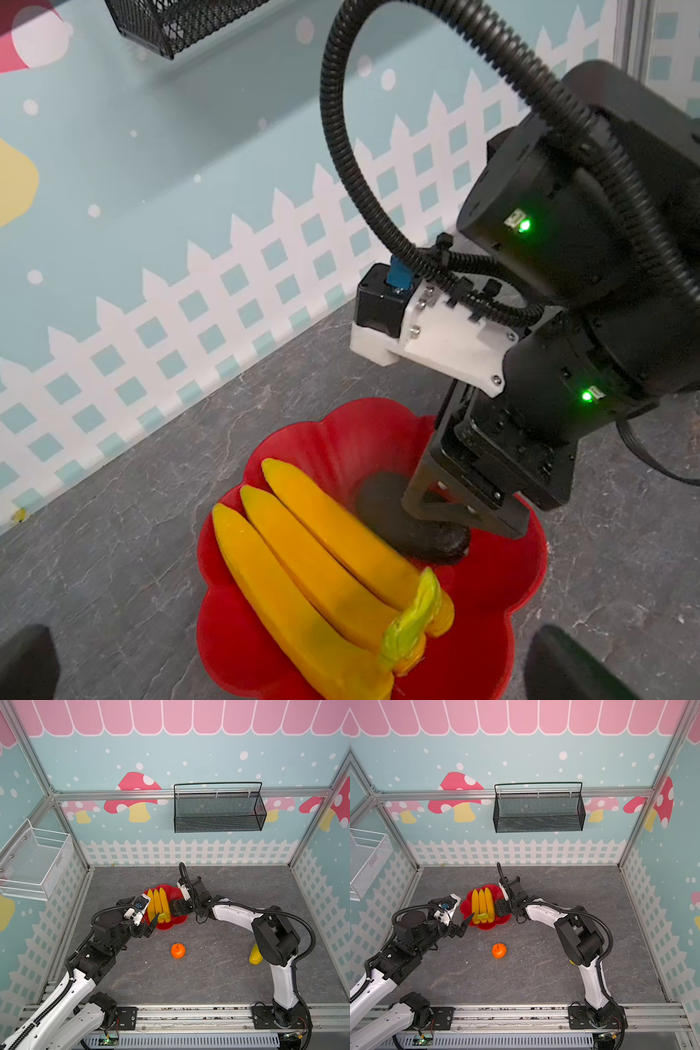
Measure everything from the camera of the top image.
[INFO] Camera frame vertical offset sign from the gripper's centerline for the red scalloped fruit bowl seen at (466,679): Down
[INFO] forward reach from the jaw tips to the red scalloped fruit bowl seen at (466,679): 0.109 metres
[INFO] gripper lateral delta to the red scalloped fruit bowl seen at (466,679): Right: 0.106 metres
